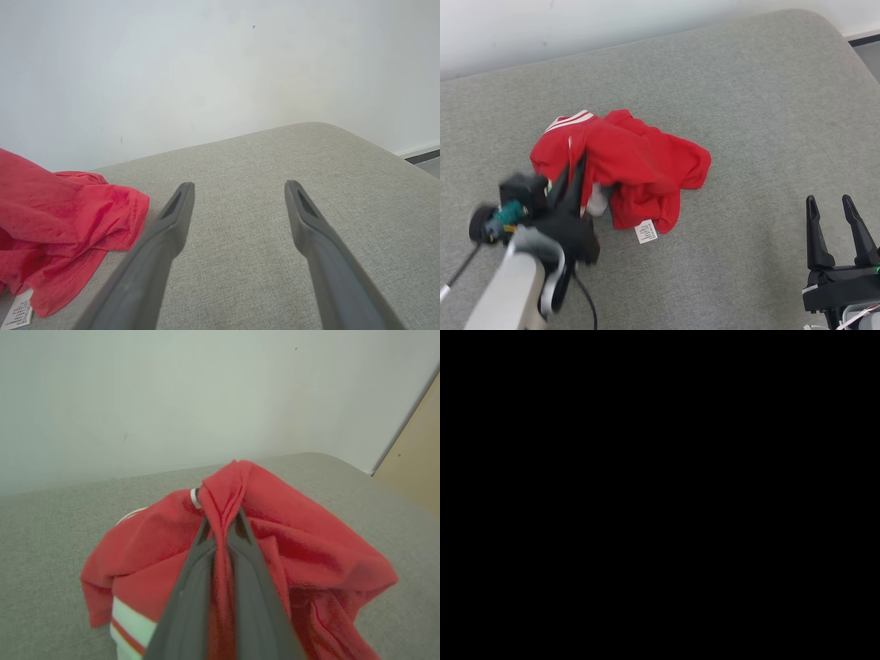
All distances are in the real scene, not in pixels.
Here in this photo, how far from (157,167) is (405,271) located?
1.160ft

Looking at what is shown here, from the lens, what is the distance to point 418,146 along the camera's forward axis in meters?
0.703

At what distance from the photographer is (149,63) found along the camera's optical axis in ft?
1.778

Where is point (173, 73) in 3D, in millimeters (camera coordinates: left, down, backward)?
(107, -211, -555)

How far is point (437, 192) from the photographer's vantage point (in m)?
0.218

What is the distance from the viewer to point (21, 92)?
1.766 feet

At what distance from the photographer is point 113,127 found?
23.22 inches

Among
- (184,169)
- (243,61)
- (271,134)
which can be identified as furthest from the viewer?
(243,61)

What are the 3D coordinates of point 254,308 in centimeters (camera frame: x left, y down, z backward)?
(-2.6, 11.1, -16.3)

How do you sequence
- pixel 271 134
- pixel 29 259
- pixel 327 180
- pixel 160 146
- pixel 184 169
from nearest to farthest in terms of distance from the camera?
pixel 29 259 → pixel 327 180 → pixel 184 169 → pixel 271 134 → pixel 160 146

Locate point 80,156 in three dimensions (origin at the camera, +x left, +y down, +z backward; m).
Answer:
(0.352, -0.019, -0.611)

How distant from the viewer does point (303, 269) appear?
7.04 inches

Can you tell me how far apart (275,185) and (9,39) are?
60.9 centimetres

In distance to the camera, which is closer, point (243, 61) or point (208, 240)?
point (208, 240)

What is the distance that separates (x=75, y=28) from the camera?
503mm

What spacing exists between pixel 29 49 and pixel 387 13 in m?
0.827

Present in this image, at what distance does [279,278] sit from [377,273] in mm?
79

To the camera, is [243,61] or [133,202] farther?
[243,61]

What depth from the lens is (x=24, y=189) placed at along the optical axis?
0.222 metres

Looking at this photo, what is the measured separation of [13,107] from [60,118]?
96 millimetres

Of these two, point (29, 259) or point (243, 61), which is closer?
point (29, 259)

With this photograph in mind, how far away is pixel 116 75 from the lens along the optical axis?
54.5 centimetres

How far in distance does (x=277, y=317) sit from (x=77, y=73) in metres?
0.605
